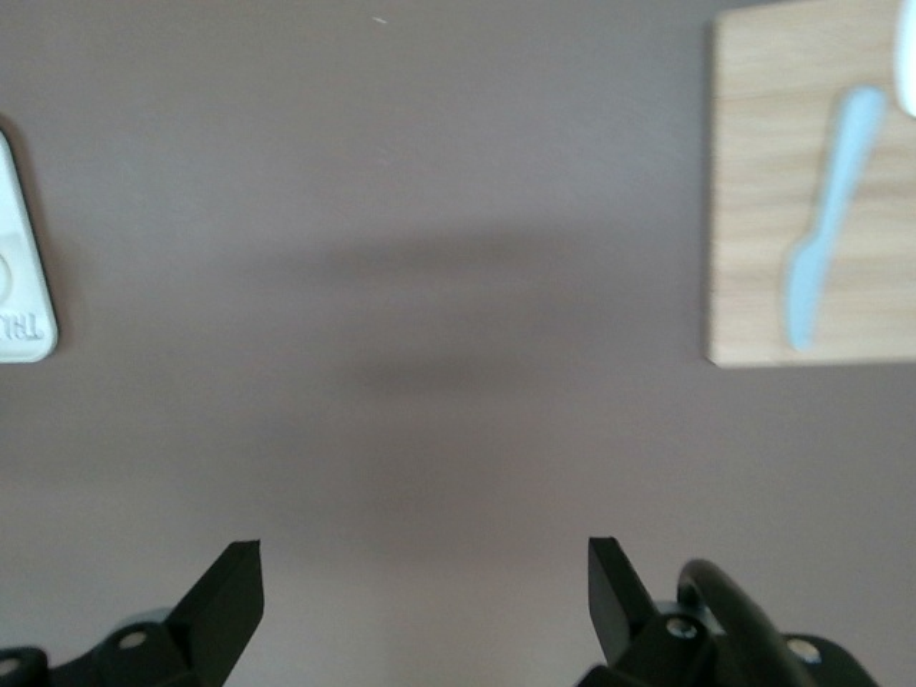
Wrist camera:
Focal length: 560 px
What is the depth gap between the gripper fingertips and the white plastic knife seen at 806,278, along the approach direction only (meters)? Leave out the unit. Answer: 0.230
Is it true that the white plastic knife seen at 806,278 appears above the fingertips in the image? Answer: yes
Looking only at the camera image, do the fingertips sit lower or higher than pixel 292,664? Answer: higher
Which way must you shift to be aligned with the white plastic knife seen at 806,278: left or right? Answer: right
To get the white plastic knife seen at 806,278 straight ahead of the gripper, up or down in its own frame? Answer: up
